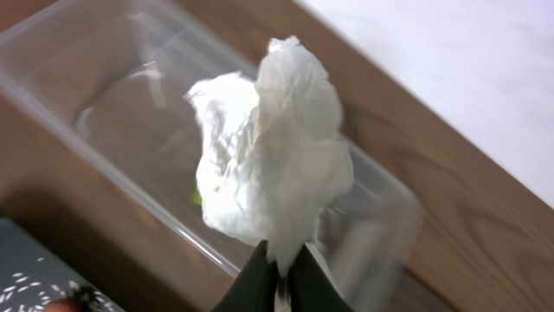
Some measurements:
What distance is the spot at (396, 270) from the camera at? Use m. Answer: It's 0.302 m away.
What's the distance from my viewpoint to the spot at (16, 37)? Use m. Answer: That's 0.197 m.
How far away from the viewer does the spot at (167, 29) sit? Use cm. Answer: 25.6 cm from the camera.
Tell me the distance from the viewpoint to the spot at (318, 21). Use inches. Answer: Somewhere near 16.0 in.
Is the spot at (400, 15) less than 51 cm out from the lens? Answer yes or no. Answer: Yes
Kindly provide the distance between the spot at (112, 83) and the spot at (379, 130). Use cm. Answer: approx 31.8 cm
